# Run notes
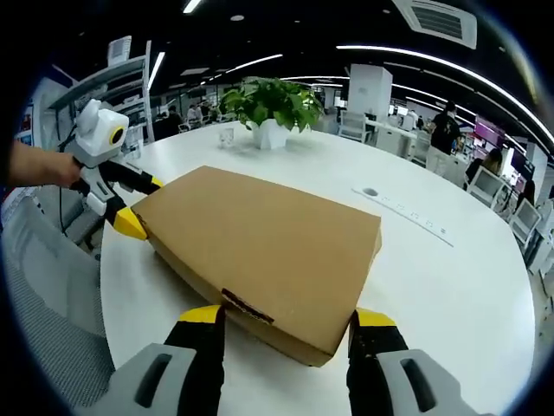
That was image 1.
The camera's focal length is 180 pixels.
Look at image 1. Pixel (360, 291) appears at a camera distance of 10.6 cm.
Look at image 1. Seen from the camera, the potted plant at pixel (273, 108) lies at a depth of 54.5 cm.
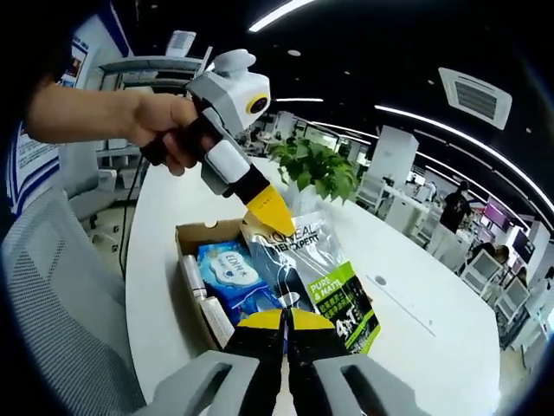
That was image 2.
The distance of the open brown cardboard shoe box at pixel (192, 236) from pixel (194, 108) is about 27.1 cm.
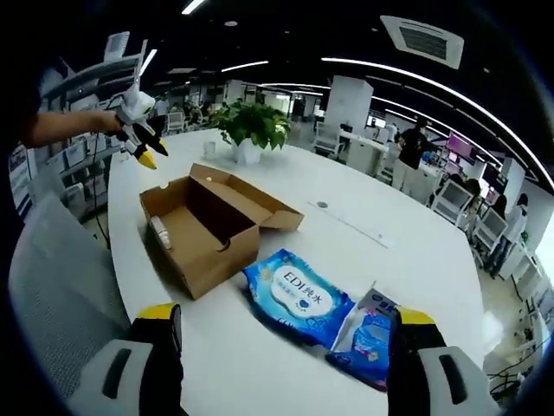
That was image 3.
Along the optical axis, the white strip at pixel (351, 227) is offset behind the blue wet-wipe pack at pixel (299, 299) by 24.8 cm.
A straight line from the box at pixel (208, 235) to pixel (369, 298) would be 35.5 cm long.
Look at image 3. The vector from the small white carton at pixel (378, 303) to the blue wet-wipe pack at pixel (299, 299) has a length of 13.9 cm.
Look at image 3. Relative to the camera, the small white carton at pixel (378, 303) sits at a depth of 26.1 cm.
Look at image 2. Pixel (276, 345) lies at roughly 6.4 cm from the camera.
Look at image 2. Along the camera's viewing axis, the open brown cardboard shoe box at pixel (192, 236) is 33.8 cm out.
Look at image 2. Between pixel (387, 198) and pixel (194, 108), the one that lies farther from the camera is pixel (387, 198).
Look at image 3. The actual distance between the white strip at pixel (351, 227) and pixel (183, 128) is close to 515.4 cm.
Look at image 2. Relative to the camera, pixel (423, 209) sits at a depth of 246.9 cm.
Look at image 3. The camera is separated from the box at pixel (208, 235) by 39.2 cm.
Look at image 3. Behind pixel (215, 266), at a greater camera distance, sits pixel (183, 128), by 363.4 cm.
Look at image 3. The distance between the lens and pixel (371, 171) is 305.7 cm.
